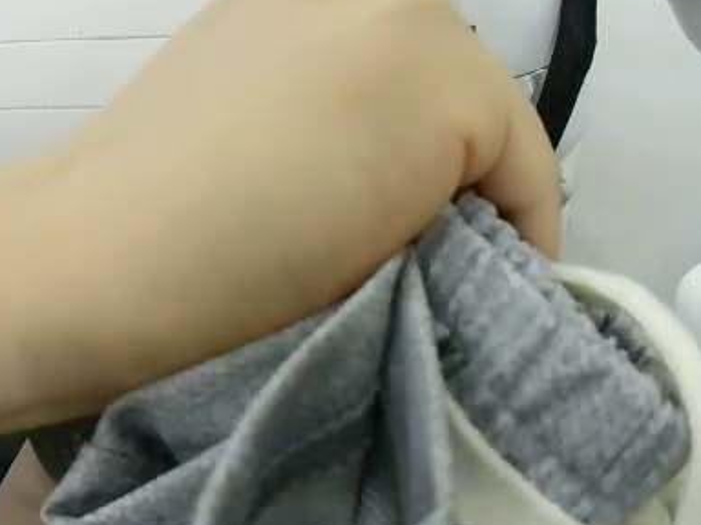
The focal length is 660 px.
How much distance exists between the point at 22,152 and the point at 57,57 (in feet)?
0.962

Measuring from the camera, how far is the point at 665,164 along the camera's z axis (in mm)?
1640

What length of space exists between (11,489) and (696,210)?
176.1 centimetres

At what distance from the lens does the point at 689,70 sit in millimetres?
1537

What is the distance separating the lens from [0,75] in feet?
5.163

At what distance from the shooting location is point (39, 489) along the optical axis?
638 mm

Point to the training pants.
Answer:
[420,500]

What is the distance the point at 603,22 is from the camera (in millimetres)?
1491

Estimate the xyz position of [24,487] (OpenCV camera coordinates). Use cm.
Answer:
(-35.3, 25.2, 63.6)

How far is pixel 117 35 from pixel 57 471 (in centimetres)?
125.9

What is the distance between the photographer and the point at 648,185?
1.661 metres

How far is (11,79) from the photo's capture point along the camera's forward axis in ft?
5.182

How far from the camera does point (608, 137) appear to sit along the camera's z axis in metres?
1.610

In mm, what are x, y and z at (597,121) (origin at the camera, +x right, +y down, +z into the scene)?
(641, -356, 1594)
